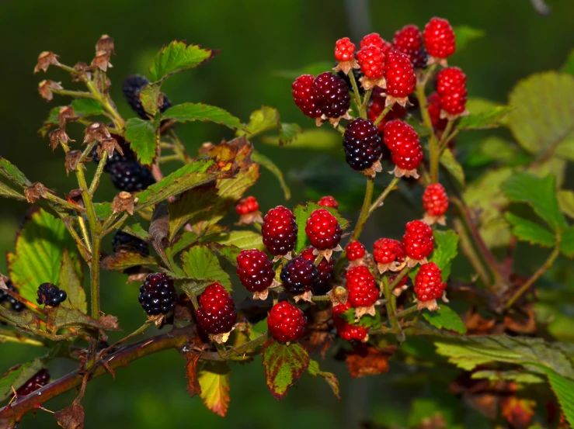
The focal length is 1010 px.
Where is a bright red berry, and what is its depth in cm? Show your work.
Position in the image: (216, 309)
Endpoints: (213, 283), (218, 333)
Apparent size = √((218 - 213)² + (333 - 283)²) = 50 px
Actual size ≈ 1.6 cm
Depth = focal length × actual size / apparent size = 1010 × 1.6 / 50 = 32.3 cm
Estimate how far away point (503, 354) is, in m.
0.406
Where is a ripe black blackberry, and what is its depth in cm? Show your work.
Position in the image: (361, 144)
Endpoints: (360, 118), (363, 169)
Apparent size = √((363 - 360)² + (169 - 118)²) = 51 px
Actual size ≈ 1.8 cm
Depth = focal length × actual size / apparent size = 1010 × 1.8 / 51 = 35.6 cm
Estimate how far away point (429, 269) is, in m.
0.368
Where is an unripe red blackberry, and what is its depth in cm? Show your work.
Position in the image: (398, 77)
Endpoints: (397, 50), (401, 105)
Apparent size = √((401 - 397)² + (105 - 50)²) = 55 px
Actual size ≈ 2.0 cm
Depth = focal length × actual size / apparent size = 1010 × 2.0 / 55 = 36.7 cm
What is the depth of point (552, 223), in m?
0.472
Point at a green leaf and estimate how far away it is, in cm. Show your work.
Position in the image: (39, 254)
Endpoints: (22, 295), (53, 217)
Apparent size = √((53 - 22)² + (295 - 217)²) = 84 px
Actual size ≈ 3.3 cm
Depth = focal length × actual size / apparent size = 1010 × 3.3 / 84 = 39.7 cm
